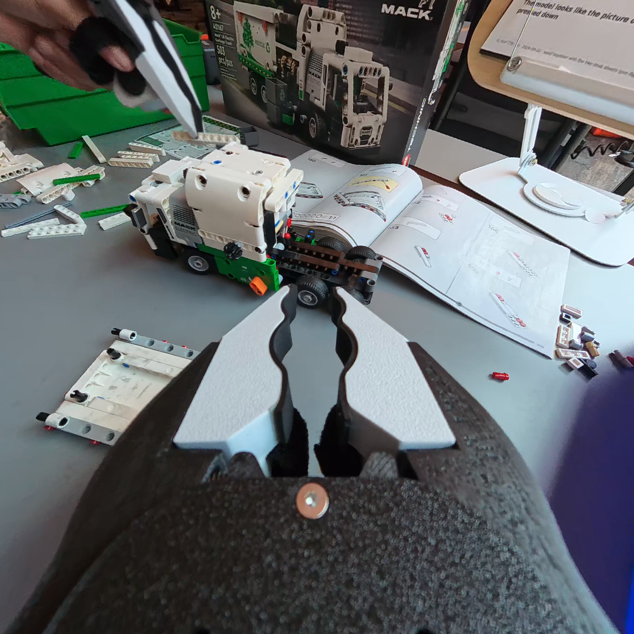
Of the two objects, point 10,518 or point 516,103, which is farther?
point 516,103

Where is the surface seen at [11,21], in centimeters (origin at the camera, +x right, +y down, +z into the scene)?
(-25.6, -24.6, 22.2)

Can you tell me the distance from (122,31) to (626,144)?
3746 mm

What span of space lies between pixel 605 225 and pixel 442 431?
45.5 cm

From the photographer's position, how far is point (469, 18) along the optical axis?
94.2cm

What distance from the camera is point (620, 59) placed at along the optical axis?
22.9cm

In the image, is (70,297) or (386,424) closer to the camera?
(386,424)

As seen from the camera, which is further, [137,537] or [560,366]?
[560,366]

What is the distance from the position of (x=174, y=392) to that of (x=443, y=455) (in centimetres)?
7.2

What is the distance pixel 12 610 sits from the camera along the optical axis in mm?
124

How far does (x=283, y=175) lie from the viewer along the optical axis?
0.635ft

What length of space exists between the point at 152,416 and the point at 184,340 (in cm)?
15.8

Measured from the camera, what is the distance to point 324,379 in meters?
0.201

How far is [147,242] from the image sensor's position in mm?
279

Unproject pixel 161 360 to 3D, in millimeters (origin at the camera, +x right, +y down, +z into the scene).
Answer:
(-116, 33, 198)

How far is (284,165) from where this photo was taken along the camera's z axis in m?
0.194

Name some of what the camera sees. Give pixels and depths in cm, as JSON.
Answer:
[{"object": "green bin", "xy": [68, 106], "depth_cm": 37.1}, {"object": "partly built white toy truck", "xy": [219, 219], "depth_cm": 19.1}, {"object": "grey table", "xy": [86, 295], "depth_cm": 23.4}, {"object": "open instruction booklet", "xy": [446, 240], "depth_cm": 28.7}, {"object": "flat white panel assembly", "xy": [116, 387], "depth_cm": 18.8}]

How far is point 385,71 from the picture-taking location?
312 mm
